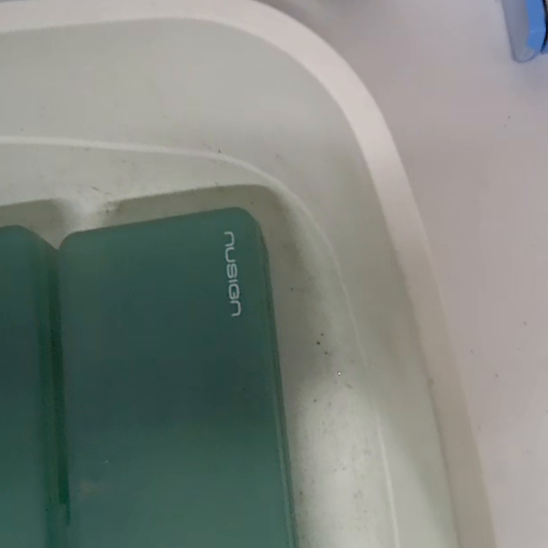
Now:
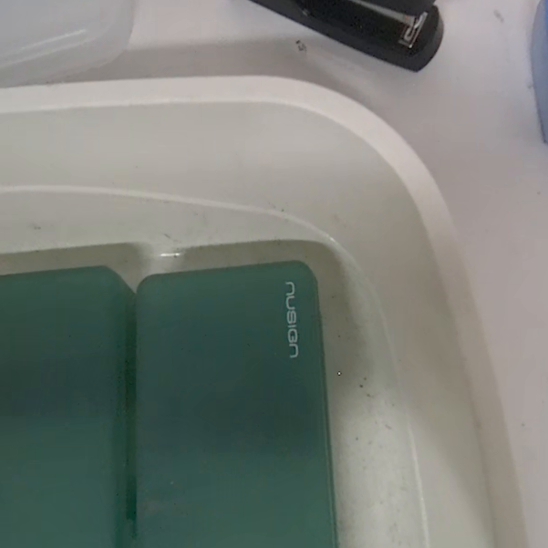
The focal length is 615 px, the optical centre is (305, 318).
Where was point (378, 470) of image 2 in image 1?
[339, 434]
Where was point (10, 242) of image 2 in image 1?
out of view
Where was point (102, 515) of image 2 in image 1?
[32, 502]
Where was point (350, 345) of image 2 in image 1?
[304, 298]
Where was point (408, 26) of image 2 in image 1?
out of view
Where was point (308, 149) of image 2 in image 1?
[234, 74]
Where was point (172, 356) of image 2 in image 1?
[102, 322]
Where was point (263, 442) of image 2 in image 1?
[206, 412]
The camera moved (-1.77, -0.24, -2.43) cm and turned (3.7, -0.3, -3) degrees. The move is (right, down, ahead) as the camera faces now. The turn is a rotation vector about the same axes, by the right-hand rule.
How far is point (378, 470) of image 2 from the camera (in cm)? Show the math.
In image 1: (339, 434)
Lens distortion: small, but non-square pixels can throw off triangulation
Depth by eye ≈ 23.9 cm
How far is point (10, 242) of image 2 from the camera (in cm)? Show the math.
In image 1: out of view, so can't triangulate
Depth by eye ≈ 26.2 cm
